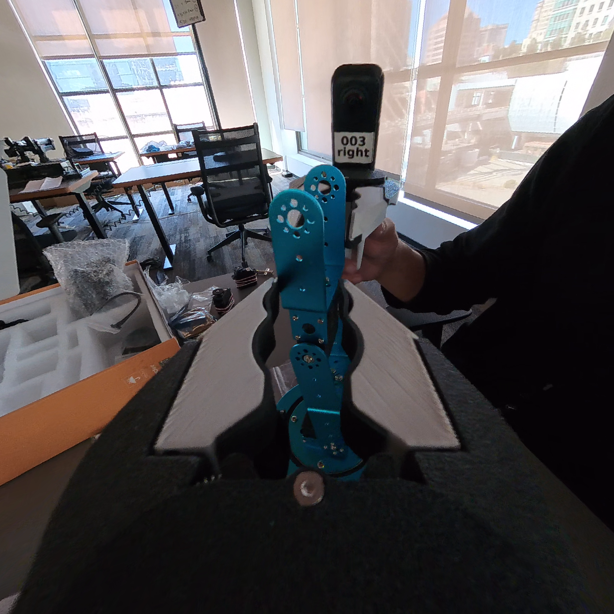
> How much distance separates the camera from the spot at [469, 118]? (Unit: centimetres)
Roughly 176.4 cm.
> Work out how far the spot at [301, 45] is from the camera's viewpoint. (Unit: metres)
The depth is 3.433 m.
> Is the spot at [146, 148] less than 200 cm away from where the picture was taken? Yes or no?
no
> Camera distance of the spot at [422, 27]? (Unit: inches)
About 73.8 in from the camera.
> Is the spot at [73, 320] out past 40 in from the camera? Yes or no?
no
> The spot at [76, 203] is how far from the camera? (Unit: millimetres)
The depth is 4816 mm.
